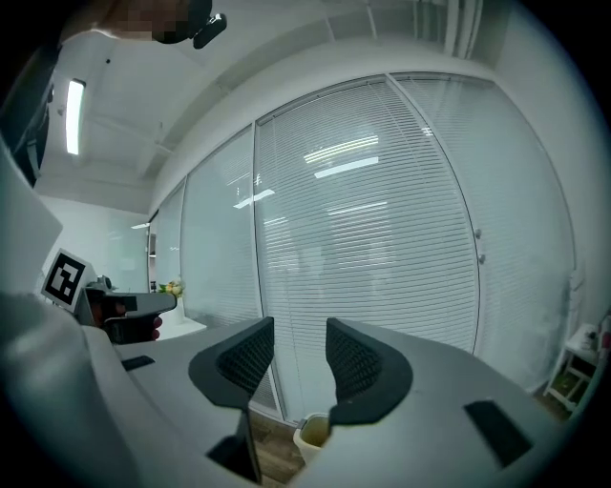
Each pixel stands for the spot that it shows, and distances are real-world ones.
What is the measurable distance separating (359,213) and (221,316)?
100.4cm

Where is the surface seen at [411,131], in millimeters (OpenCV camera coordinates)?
(474, -511, 457)

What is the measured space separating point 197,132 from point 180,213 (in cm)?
105.4

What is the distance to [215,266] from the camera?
2.772ft

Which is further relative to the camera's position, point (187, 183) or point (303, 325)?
point (187, 183)

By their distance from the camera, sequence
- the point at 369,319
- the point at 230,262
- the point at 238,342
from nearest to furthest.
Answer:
the point at 238,342
the point at 369,319
the point at 230,262

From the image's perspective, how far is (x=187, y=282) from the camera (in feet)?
3.245

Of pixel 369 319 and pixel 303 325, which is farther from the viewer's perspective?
pixel 303 325

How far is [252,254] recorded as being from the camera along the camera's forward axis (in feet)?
2.387

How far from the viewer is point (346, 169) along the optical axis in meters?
0.572

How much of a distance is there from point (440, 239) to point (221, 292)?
1.135 meters

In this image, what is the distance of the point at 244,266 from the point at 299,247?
0.340 metres

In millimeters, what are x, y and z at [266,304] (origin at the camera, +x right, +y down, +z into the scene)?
(-196, 301, 679)

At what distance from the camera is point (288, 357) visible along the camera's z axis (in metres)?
0.612

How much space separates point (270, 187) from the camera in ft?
2.361

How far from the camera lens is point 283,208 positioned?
0.680m

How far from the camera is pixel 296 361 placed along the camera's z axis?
0.594 metres
